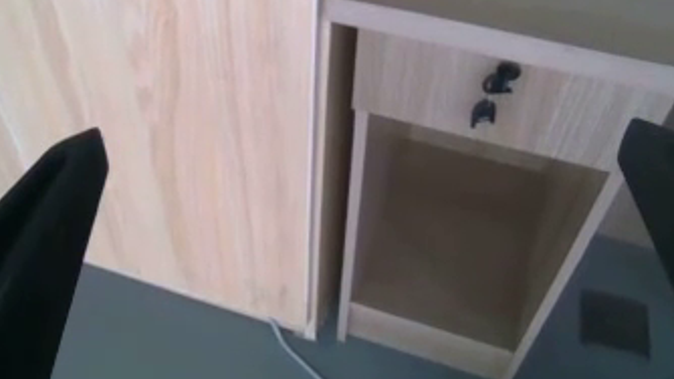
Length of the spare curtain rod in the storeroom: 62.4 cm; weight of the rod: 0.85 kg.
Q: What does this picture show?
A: It shows a light wood cabinet with a drawer above an open compartment, next to a wooden panel and framed by dark gripper fingers.
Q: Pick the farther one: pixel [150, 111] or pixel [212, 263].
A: Pixel [212, 263]
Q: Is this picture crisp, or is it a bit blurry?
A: It's rather soft and blurry, with little fine detail.
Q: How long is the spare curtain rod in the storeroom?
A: The spare curtain rod is 62.4 cm long.
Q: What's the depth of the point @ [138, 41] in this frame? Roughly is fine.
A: 66 centimeters
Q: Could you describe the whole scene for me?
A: A pale wood cabinet stands on a grey-blue floor, with keys hanging from the lock of its drawer and an empty open compartment below. To its left is a broad light wood panel, with a pale cable on the floor near its bottom corner. The dark fingers of a gripper reach in from both sides.
